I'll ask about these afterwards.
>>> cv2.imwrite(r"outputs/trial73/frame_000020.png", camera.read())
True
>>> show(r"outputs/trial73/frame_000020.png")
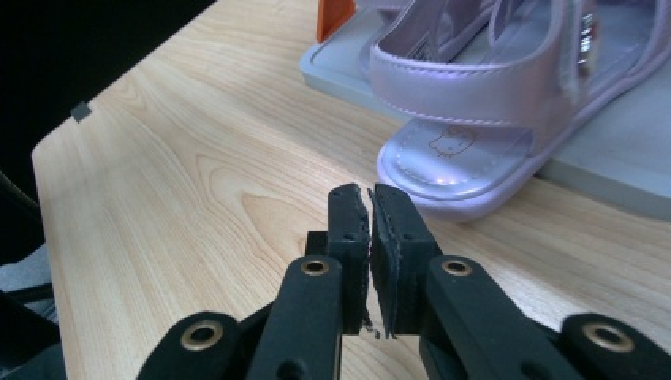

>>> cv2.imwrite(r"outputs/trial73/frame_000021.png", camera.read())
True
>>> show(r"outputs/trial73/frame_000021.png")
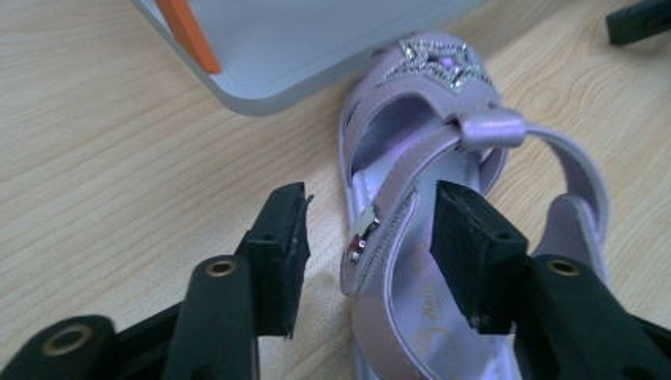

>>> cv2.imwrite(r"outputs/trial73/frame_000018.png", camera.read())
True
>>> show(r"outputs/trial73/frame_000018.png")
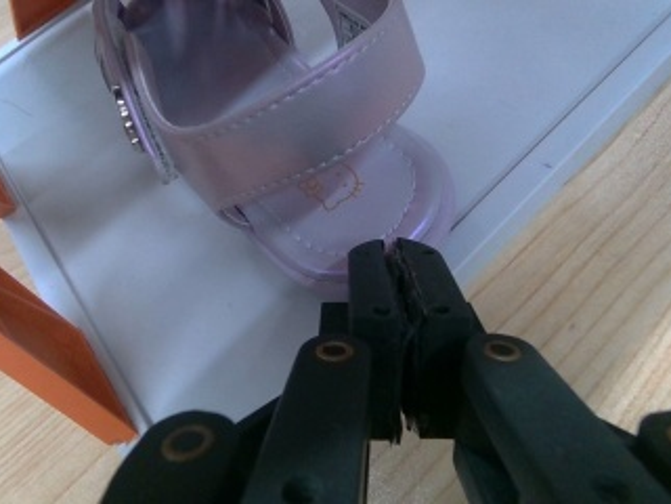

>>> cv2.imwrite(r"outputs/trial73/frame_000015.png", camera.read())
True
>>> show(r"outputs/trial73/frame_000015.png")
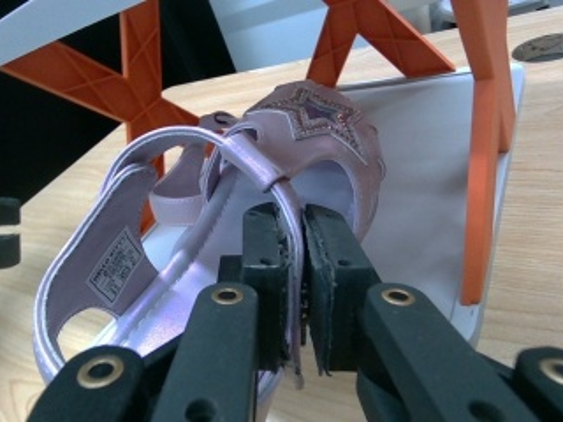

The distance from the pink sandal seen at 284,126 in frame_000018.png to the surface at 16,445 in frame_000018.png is 0.13 meters.
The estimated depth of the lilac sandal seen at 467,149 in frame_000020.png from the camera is 0.14 meters.
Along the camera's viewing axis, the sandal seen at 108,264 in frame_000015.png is 0.14 meters out.
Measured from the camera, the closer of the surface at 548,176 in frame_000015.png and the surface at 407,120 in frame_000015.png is the surface at 548,176 in frame_000015.png.
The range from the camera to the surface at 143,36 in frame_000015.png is 0.28 meters.
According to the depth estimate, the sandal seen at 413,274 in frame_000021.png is 0.12 meters from the camera.
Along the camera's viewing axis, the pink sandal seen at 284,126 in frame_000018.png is 0.08 meters out.
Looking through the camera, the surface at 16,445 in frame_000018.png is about 0.14 meters away.
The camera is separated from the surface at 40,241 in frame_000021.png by 0.14 meters.
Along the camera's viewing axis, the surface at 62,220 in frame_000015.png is 0.40 meters out.
